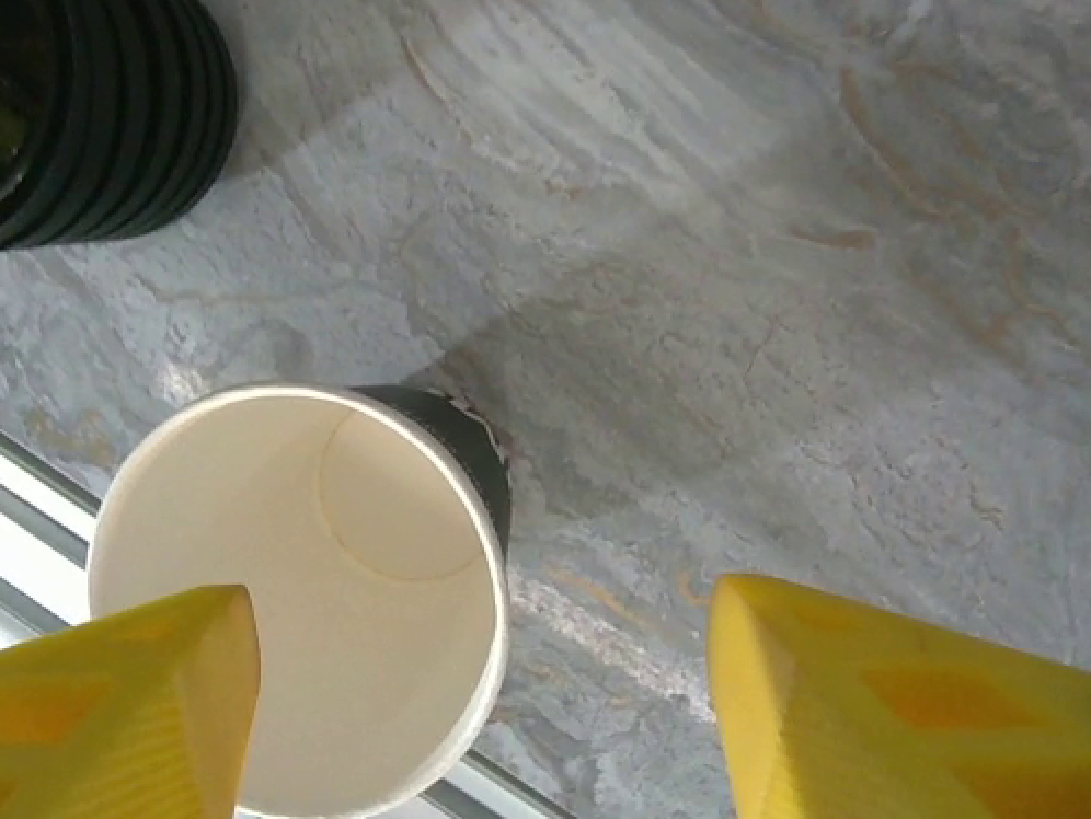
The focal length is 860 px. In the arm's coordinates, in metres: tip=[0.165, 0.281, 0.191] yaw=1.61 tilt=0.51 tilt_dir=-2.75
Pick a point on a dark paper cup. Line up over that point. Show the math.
Dark paper cup: at (351, 504)
Where the gripper would land: (587, 427)
Offset right in the picture ~ -0.077 m
Offset up in the picture ~ -0.025 m
Picture right, in the arm's axes = (cos(yaw), sin(yaw)) = (cos(1.61), sin(1.61)) = (-0.039, 0.999)
Picture up, in the arm's axes = (-sin(yaw), cos(yaw)) = (-0.999, -0.039)
Move = offset right * picture right + offset up * picture up = -0.077 * (-0.039, 0.999) + (-0.025) * (-0.999, -0.039) = (0.028, -0.076) m
New position = tip + move = (0.165, 0.281) + (0.028, -0.076) = (0.193, 0.205) m
Distance to move = sqrt(0.028**2 + (-0.076)**2) = 0.081 m
Lined up before the move (within 0.02 m)? 0.081 >= 0.02, so no
